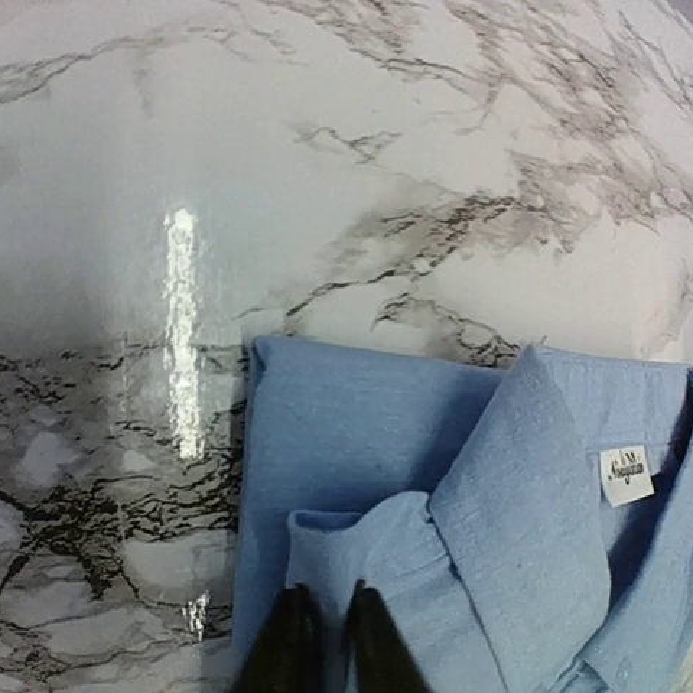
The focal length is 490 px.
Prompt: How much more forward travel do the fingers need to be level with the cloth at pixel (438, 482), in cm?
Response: 4.1 cm

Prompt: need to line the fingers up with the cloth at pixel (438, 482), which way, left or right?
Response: right

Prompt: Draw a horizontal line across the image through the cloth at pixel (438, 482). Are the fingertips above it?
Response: no

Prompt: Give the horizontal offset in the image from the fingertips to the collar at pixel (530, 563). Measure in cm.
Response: 6.0 cm right

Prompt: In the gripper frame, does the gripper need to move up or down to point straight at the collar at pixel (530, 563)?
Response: down

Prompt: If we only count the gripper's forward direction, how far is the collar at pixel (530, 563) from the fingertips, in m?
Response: 0.029 m

